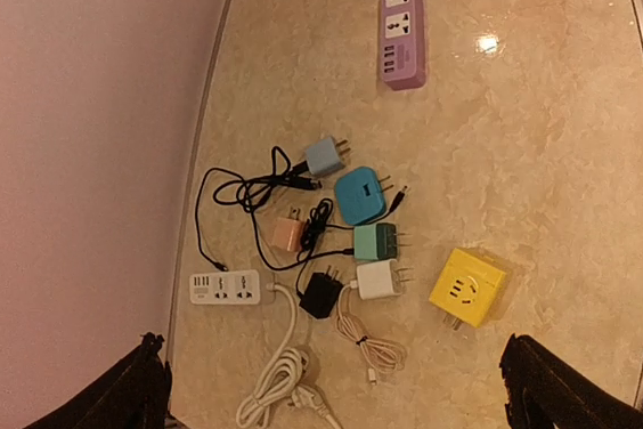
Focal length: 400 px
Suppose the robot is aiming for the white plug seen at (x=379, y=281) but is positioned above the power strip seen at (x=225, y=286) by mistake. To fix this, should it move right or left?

right

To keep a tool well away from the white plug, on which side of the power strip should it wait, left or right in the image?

left

